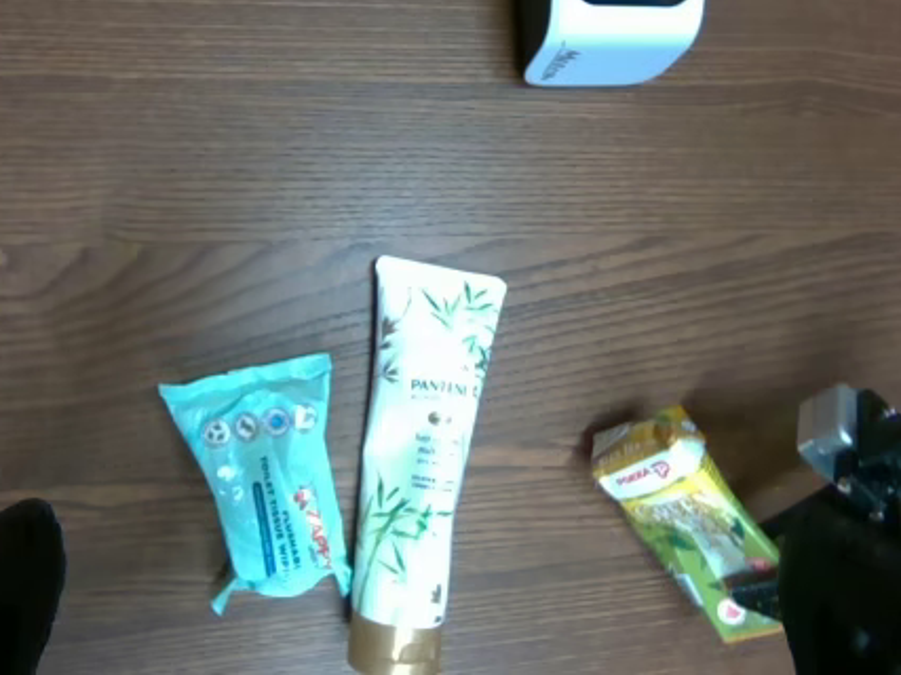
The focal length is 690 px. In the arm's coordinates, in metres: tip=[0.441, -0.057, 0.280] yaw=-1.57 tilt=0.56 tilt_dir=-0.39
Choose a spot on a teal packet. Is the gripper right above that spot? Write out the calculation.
Teal packet: pixel (250, 412)
Spot straight below the gripper: (289, 391)
Offset right in the image ≈ -0.020 m
Offset up in the image ≈ -0.010 m
Image right, in the arm's axes = (cos(yaw), sin(yaw)) = (cos(-1.57), sin(-1.57)) = (0.001, -1.000)
Image up, in the arm's axes = (-sin(yaw), cos(yaw)) = (1.000, 0.001)
Move = offset right × image right + offset up × image up = -0.020 × (0.001, -1.000) + (-0.010) × (1.000, 0.001) = (-0.010, 0.020) m
Target = tip + move = (0.441, -0.057) + (-0.010, 0.020) = (0.431, -0.037) m
Distance to move = √((-0.010)² + 0.020²) = 0.022 m
Lined up (within 0.02 m)? 0.022 ≥ 0.02, so no
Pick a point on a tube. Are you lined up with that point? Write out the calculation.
Tube: pixel (437, 302)
Spot straight below the gripper: (289, 391)
Offset right in the image ≈ 0.079 m
Offset up in the image ≈ 0.047 m
Image right, in the arm's axes = (cos(yaw), sin(yaw)) = (cos(-1.57), sin(-1.57)) = (0.001, -1.000)
Image up, in the arm's axes = (-sin(yaw), cos(yaw)) = (1.000, 0.001)
Move = offset right × image right + offset up × image up = 0.079 × (0.001, -1.000) + 0.047 × (1.000, 0.001) = (0.047, -0.079) m
Target = tip + move = (0.441, -0.057) + (0.047, -0.079) = (0.488, -0.136) m
Distance to move = √(0.047² + (-0.079)²) = 0.092 m
Lined up (within 0.02 m)? 0.092 ≥ 0.02, so no
